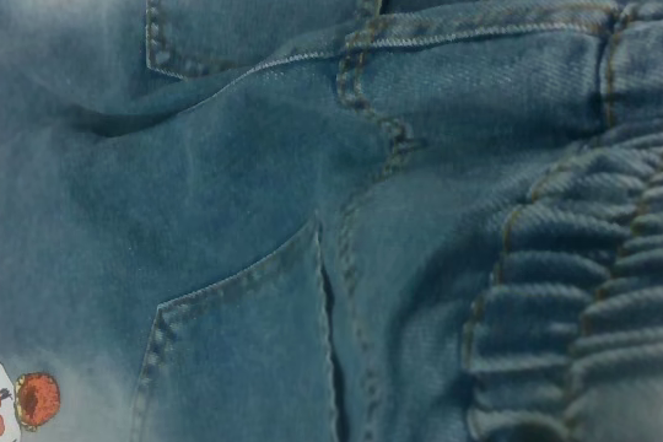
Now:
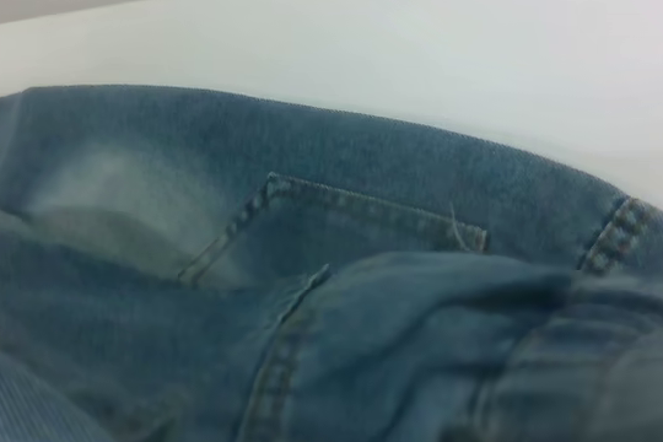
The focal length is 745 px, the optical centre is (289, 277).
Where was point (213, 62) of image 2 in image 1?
out of view
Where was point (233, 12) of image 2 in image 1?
out of view
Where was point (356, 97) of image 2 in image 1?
out of view
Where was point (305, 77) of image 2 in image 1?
out of view
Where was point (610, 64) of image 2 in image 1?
out of view
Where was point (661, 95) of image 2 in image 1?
out of view
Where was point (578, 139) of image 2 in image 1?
out of view
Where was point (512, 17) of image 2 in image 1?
out of view
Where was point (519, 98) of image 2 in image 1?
out of view
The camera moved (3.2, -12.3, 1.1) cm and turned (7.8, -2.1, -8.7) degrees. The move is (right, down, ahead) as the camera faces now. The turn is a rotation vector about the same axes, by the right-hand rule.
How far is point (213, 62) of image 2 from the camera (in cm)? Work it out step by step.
Same point in image 1: out of view, so can't triangulate
Depth by eye: about 44.1 cm
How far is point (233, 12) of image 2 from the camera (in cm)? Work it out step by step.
Same point in image 1: out of view, so can't triangulate
Depth by eye: about 44.6 cm
